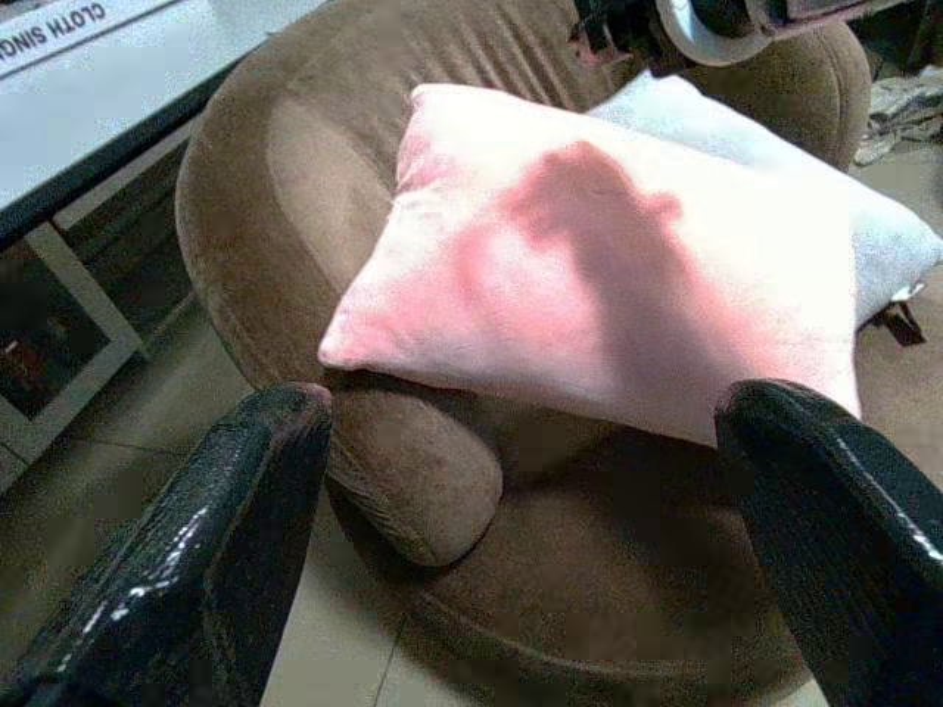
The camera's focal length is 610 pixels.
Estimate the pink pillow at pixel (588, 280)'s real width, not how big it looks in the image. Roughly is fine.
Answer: approximately 231 mm
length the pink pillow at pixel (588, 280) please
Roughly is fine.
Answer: approximately 364 mm
